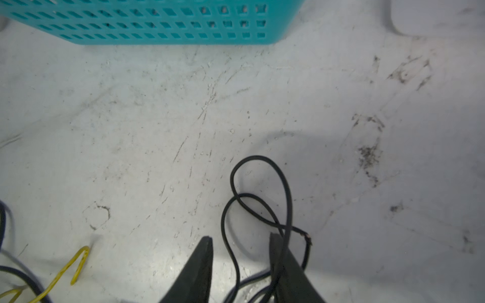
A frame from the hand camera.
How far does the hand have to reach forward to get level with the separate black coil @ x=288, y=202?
Around 29 millimetres
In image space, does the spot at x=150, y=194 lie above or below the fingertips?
Above
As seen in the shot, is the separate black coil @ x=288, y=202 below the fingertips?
Nope
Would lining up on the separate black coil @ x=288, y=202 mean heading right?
Yep
